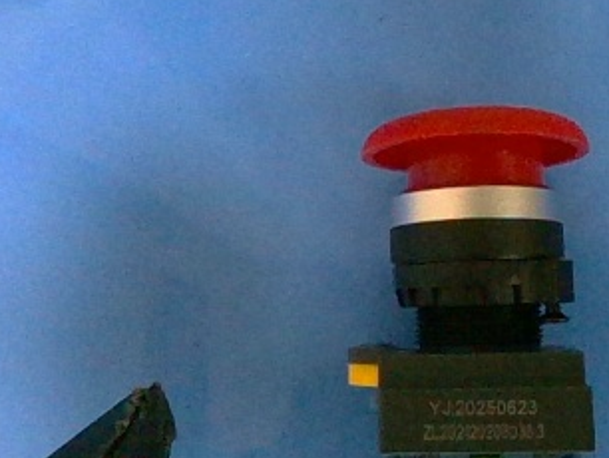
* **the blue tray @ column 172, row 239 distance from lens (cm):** 16
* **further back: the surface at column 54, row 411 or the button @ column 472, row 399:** surface at column 54, row 411
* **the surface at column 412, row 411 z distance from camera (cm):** 12
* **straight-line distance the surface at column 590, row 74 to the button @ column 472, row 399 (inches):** 3
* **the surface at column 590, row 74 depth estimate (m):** 0.15
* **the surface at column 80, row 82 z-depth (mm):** 170
